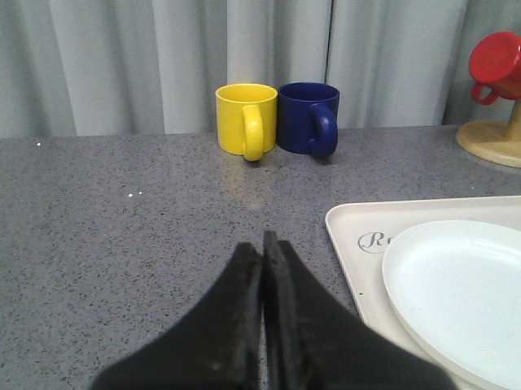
(1) Which half of the picture (right or left) would you mask so that the red mug near x=494, y=64 disappears?
Solution: right
(2) If the camera turned toward the red mug near x=494, y=64 and badly overshot, from which edge of the view would the red mug near x=494, y=64 leave, left or right?
Solution: left
